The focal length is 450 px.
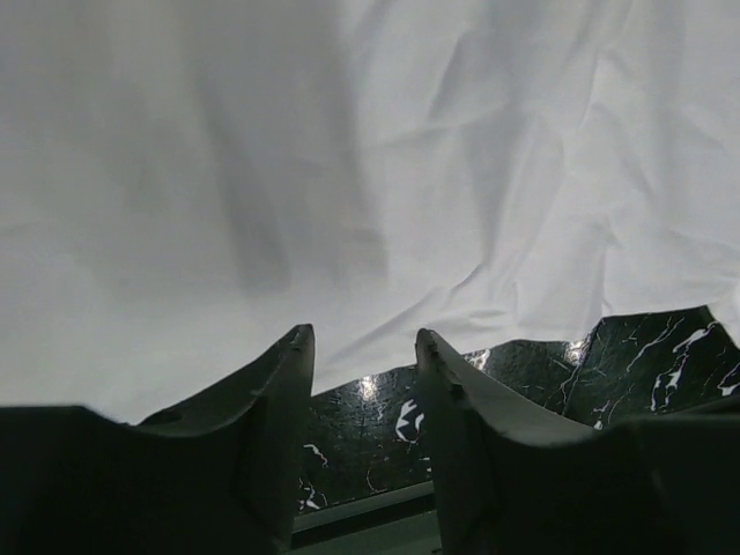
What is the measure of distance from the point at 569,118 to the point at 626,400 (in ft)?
0.688

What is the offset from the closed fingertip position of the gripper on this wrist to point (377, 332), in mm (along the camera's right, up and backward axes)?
(4, -2, -42)

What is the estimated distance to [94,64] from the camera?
11.1 centimetres

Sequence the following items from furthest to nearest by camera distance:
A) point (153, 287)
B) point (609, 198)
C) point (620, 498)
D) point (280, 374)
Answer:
point (609, 198) → point (153, 287) → point (280, 374) → point (620, 498)

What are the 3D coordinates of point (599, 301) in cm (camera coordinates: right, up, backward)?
(11.0, -0.9, -21.7)

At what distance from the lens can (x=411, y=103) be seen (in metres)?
0.137

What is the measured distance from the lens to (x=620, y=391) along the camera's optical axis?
0.907 feet

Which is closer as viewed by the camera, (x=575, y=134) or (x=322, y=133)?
(x=322, y=133)

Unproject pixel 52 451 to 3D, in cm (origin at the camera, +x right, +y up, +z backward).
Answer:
(-2.5, -1.3, -3.5)

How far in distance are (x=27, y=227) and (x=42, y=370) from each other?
60mm

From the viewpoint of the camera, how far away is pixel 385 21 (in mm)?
122

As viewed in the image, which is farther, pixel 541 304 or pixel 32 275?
pixel 541 304

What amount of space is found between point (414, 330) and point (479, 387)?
4.05 inches

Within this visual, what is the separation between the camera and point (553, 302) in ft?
0.686

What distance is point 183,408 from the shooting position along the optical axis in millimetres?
79

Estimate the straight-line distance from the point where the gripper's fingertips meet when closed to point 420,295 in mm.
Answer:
44

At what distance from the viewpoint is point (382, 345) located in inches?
7.75

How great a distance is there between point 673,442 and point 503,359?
0.200 metres

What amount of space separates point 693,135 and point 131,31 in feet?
0.632

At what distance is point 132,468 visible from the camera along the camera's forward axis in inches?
1.81

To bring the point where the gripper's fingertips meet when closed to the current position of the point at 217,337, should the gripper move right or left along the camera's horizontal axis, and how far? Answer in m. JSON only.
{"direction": "left", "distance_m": 0.057}

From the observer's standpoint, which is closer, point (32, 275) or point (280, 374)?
point (280, 374)

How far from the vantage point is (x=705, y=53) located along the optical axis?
0.152 m

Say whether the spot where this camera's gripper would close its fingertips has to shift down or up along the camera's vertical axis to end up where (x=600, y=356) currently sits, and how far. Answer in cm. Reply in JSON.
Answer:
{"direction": "down", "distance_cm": 2.2}

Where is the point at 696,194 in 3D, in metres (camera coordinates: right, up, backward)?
(0.139, 0.037, -0.191)

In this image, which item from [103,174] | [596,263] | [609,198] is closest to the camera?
[103,174]
